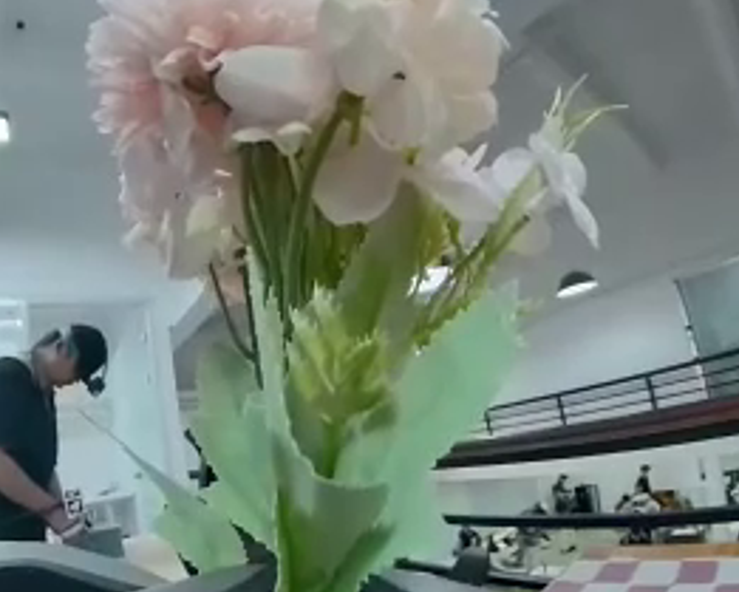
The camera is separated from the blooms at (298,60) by 0.09 metres.
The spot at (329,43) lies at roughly 0.09 metres from the camera.
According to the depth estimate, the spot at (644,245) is 4.61 metres from the camera.
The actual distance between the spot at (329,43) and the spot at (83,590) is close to 0.20 metres.
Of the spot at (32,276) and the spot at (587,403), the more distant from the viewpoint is the spot at (587,403).
